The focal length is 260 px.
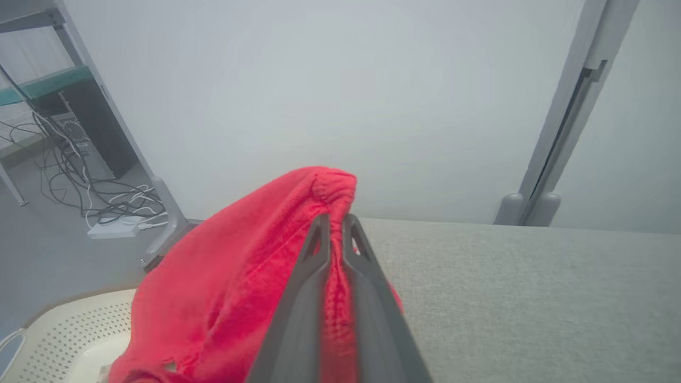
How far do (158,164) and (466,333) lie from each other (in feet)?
2.762

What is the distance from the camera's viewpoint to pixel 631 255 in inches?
10.16

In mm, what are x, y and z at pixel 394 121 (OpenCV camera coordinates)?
(106, -130, 524)

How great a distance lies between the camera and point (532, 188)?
55.2cm

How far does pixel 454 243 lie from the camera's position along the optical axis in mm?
296

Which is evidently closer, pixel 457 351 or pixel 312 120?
pixel 457 351

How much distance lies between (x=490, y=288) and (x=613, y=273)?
0.410ft

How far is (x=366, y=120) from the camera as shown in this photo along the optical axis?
0.534 m

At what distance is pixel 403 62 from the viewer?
0.458 m

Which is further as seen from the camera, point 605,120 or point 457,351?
point 605,120

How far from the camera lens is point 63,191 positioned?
122.3 cm

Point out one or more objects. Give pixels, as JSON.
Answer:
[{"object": "crumpled red fabric garment", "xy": [240, 265]}]

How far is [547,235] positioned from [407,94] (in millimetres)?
318

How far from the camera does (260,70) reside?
0.519 meters

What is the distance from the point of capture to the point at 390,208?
0.657 meters

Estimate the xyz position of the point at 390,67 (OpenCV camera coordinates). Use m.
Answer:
(0.089, -0.213, 0.467)

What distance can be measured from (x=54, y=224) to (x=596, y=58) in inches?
69.47

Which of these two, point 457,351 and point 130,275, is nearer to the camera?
point 457,351
